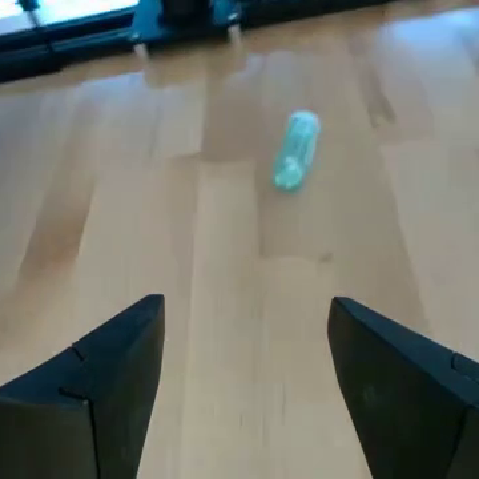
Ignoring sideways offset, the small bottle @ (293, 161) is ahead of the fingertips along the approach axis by 0.229 meters.
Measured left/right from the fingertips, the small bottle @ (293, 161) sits 0.051 meters right.
